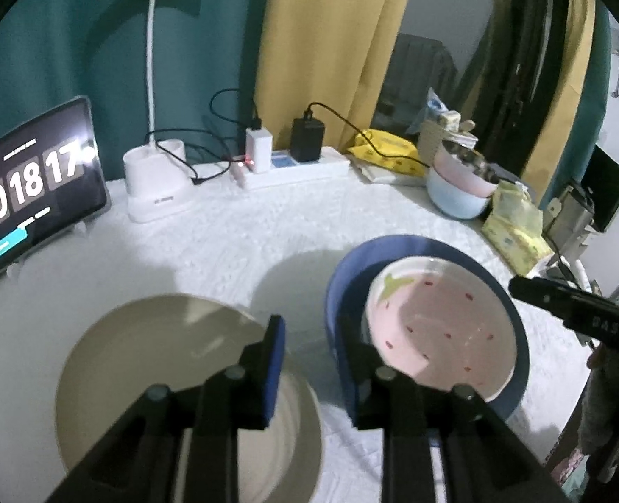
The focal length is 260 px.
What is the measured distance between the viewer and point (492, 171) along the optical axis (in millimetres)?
349

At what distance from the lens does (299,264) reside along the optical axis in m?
0.279

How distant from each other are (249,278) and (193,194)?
6.59 inches

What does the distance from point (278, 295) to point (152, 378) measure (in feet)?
0.459

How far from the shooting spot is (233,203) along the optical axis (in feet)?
1.112

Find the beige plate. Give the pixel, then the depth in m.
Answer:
(148, 350), 0.164 m

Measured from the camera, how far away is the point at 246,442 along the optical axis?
14.0cm

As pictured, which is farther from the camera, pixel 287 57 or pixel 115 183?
pixel 115 183

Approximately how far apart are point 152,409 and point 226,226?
0.268m

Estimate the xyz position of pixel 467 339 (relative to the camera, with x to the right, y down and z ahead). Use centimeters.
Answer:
(12.5, 6.9, 17.0)

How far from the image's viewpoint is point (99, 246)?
0.243 m

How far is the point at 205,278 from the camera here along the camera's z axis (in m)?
0.246

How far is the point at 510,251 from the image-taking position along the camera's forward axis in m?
0.320

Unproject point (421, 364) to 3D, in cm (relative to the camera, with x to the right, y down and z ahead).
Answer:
(8.6, 8.6, 17.2)

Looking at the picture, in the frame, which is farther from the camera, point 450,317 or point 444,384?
point 450,317

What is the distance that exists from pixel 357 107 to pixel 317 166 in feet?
0.467

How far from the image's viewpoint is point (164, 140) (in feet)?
1.025

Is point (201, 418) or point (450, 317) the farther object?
point (450, 317)
